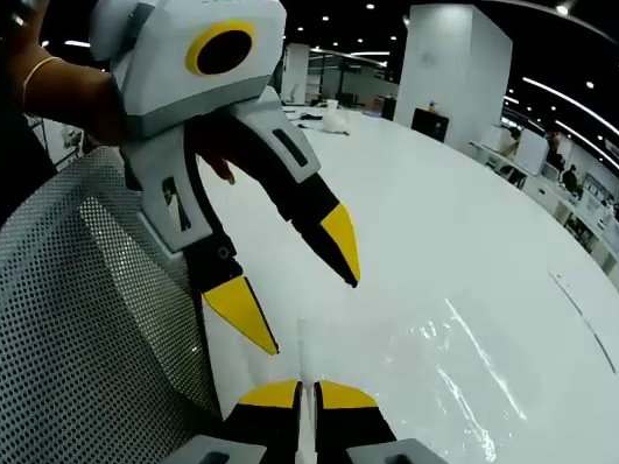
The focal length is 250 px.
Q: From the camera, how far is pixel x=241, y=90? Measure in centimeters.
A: About 10.5 centimeters.
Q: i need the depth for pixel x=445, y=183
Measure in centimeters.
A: Close to 56.8 centimeters.
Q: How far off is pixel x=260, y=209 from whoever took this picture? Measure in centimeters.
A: Somewhere near 34.9 centimeters.
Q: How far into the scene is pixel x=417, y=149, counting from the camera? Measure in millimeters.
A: Roughly 849 millimeters from the viewpoint.
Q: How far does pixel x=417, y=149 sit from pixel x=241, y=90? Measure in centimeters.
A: Somewhere around 90.5 centimeters.
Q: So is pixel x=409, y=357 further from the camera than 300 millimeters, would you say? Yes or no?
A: no
